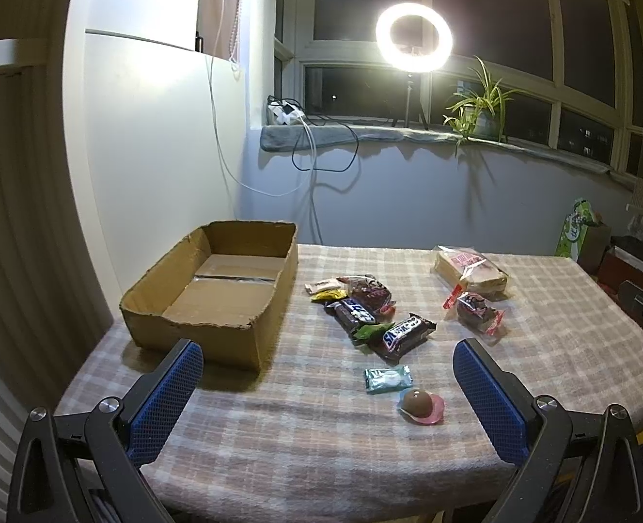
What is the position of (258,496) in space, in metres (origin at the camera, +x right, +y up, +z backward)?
(-0.049, -0.177, -0.171)

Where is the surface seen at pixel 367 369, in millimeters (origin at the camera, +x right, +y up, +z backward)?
(46, -110, -291)

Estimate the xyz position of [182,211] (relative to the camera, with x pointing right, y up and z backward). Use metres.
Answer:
(-0.274, 0.097, -0.539)

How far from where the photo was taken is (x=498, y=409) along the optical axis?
0.068m

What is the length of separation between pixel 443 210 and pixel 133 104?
0.866 metres

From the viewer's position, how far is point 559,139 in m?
1.314

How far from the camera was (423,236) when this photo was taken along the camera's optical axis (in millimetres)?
928

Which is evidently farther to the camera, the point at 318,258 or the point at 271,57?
the point at 271,57

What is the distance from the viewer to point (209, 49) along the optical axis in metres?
0.683

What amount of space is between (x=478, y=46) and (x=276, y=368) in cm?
181.2

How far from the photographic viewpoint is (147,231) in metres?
0.429

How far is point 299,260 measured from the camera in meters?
0.499

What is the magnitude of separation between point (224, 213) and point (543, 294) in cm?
73.3

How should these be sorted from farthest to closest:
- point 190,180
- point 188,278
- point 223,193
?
point 223,193 → point 190,180 → point 188,278

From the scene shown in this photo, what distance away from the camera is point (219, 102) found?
62.6 cm

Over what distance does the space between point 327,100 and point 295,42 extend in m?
0.375

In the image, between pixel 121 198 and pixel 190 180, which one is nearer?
pixel 121 198

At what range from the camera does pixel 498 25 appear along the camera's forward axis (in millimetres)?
1077

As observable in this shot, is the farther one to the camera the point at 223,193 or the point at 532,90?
the point at 532,90

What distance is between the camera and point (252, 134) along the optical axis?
835mm

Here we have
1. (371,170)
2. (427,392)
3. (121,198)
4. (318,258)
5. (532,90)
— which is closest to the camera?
(427,392)

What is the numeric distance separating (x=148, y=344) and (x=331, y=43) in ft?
5.172

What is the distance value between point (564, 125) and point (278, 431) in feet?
6.951
